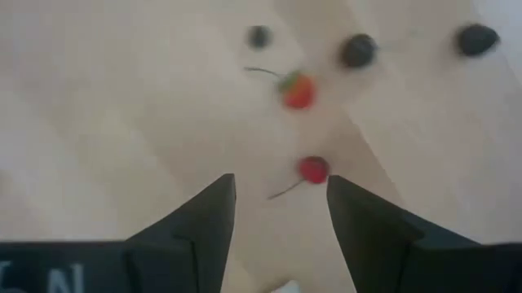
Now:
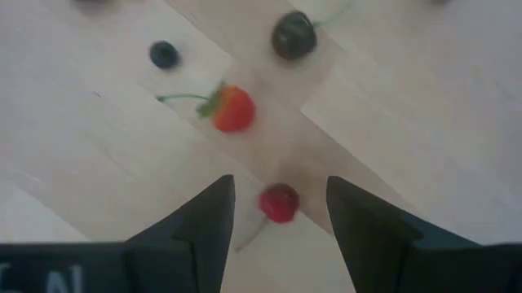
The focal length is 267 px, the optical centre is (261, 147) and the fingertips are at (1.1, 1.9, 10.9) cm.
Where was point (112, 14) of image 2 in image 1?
out of view
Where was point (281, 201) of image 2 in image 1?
[315, 168]
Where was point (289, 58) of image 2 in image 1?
[347, 65]
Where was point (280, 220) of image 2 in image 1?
[313, 181]
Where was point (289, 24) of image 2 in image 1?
[357, 42]
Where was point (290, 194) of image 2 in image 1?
[324, 164]
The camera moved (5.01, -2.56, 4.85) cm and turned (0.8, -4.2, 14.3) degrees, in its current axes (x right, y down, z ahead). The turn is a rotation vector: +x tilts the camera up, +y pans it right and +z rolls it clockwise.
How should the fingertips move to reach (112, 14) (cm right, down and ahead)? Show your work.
Match in image 1: out of view, so can't triangulate
Estimated depth ≈ 16.1 cm
Right of the camera = (x − centre x) × depth ÷ focal length = (112 − 261) × 16.1 ÷ 267 = -9.0 cm
Down from the camera = (y − centre y) × depth ÷ focal length = (14 − 147) × 16.1 ÷ 267 = -8.0 cm
From the fingertips = (right, down, depth) − fingertips = (-9.0, -8.0, 16.1) − (1.1, 1.9, 10.9) = (-10.1, -9.9, 5.2) cm
Would closing now pinch that exact spot? no
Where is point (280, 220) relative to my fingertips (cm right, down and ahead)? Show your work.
Match in image 1: (313, 181)
Lens distortion: small
Without the rotation = (313, 181) rotated by (-0.8, 4.2, -14.3) degrees = (341, 169)
Shift in x = 341 − 280 = 61 px
Pixels from centre = 341 − 261 = 80 px
Depth = (focal length × move right − pixels from centre × move ahead) ÷ shift = (267 × 5.01 − 80 × 4.85) ÷ 61 = (1337.67 − 388) ÷ 61 = 949.67 ÷ 61 = 15.6 cm
Right of the camera = (x − centre x) × depth ÷ focal length = (280 − 261) × 15.6 ÷ 267 = 1.1 cm
Down from the camera = (y − centre y) × depth ÷ focal length = (220 − 147) × 15.6 ÷ 267 = 4.3 cm
From the fingertips = (right, down, depth) − fingertips = (1.1, 4.3, 15.6) − (1.1, 1.9, 10.9) = (0.0, 2.4, 4.7) cm
Would closing now pinch that exact spot? no
